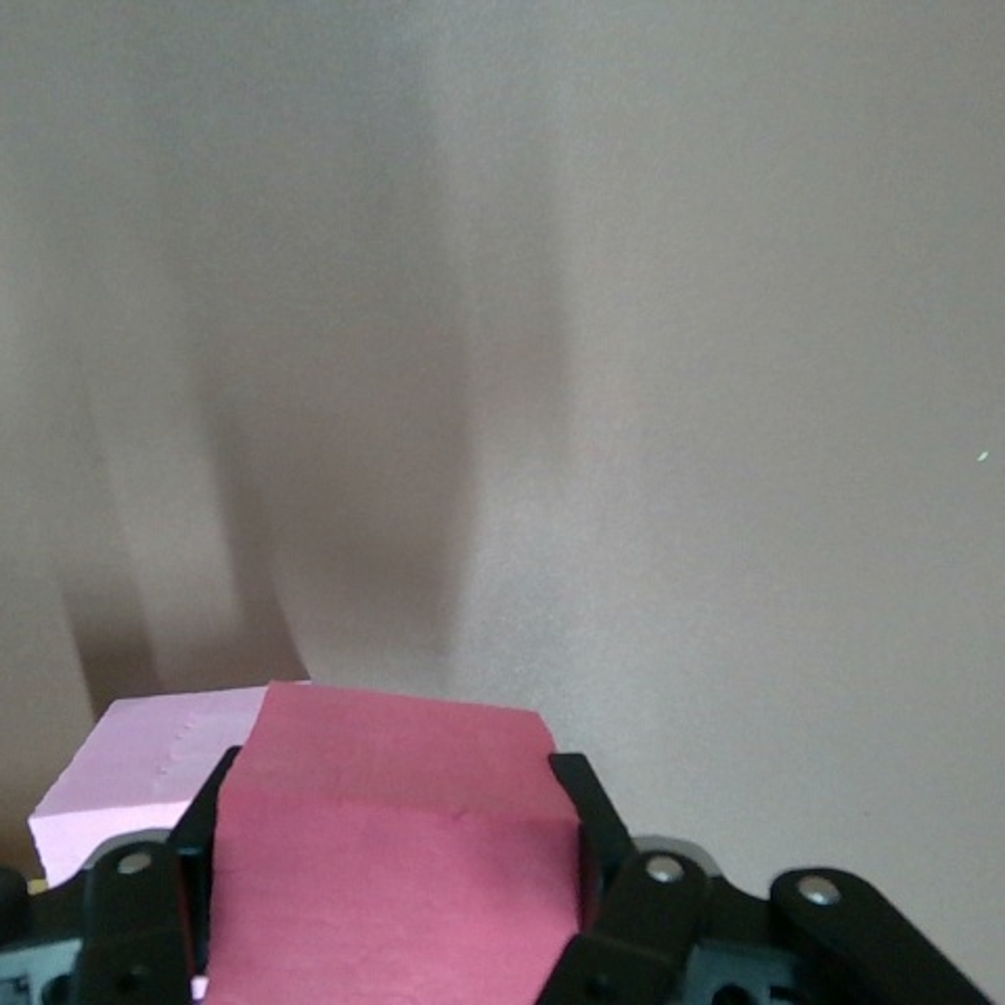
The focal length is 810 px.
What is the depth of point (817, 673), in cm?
25.7
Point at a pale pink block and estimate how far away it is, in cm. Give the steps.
Location: (151, 765)
Opposite edges: (46, 877), (204, 693)
Apparent span = √((204 − 46)² + (877 − 693)²) = 243 px
Real span ≈ 6.5 cm
Depth = focal length × real span ÷ apparent span = 810 × 6.5 ÷ 243 = 21.7 cm
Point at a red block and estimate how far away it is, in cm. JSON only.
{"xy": [390, 849], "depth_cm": 11.9}
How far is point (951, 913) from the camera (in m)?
0.28
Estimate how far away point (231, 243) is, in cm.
21.9
